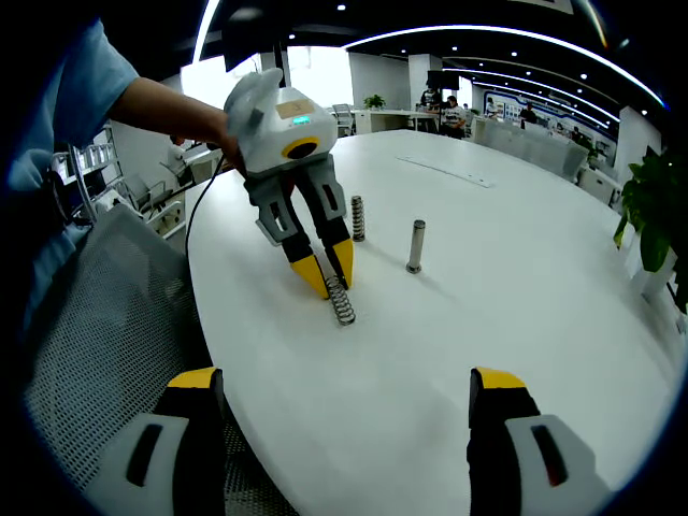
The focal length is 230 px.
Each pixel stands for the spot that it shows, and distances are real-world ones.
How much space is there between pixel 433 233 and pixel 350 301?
0.158m

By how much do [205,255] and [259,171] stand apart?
0.703 feet

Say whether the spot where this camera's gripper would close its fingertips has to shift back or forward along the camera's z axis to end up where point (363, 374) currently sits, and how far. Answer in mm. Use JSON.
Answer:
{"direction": "forward", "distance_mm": 33}

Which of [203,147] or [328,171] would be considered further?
[203,147]

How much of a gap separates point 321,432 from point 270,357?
78mm

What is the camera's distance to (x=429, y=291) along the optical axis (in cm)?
21.7

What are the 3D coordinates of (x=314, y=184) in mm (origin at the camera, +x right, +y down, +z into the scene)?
(-30, -74, 193)

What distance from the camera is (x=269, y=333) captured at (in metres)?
0.192

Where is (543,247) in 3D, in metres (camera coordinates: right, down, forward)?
(0.301, -0.028, 0.253)

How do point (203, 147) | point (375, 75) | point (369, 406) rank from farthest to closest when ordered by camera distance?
1. point (375, 75)
2. point (203, 147)
3. point (369, 406)

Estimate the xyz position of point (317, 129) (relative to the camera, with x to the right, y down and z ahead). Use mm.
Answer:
(-20, -92, 132)

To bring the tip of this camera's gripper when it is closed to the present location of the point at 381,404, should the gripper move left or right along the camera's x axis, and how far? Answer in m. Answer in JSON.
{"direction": "right", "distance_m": 0.019}

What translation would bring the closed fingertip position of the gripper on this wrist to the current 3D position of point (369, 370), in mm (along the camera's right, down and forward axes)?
(12, 18, 36)

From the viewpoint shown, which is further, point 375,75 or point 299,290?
point 375,75

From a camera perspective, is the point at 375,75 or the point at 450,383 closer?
the point at 450,383

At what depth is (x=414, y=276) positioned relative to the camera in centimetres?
23.4

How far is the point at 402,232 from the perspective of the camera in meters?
0.298

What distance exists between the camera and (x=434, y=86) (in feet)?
8.607

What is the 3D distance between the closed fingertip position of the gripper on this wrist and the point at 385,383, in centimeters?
4.3

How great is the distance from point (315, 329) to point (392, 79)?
252.58 inches

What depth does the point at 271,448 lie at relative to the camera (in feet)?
0.374

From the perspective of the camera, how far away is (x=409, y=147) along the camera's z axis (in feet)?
2.342

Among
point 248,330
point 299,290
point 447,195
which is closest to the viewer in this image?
point 248,330

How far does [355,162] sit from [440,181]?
0.245 metres

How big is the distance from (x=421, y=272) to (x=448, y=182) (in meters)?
0.313

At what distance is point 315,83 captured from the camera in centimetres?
359.6

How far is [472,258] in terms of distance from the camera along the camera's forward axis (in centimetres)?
24.8
